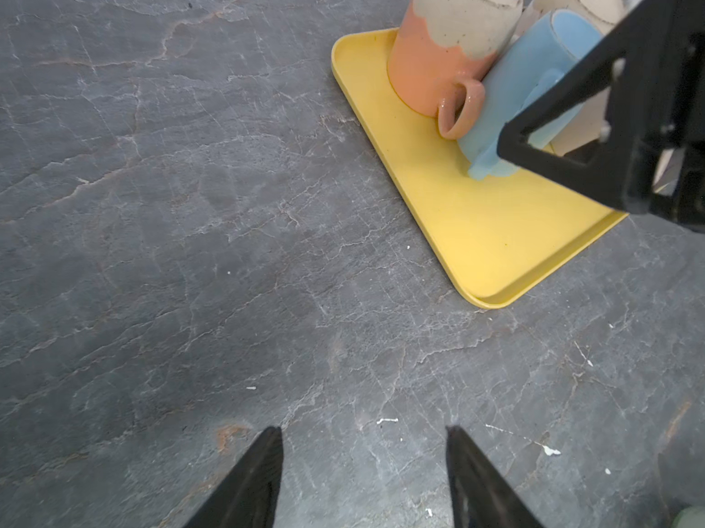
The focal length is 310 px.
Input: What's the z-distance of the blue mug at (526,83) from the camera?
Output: 22.6 cm.
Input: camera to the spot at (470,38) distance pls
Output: It's 22.7 cm away.
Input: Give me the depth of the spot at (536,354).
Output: Approximately 25.0 cm.
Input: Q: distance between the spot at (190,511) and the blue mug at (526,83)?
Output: It comes to 33.9 cm.
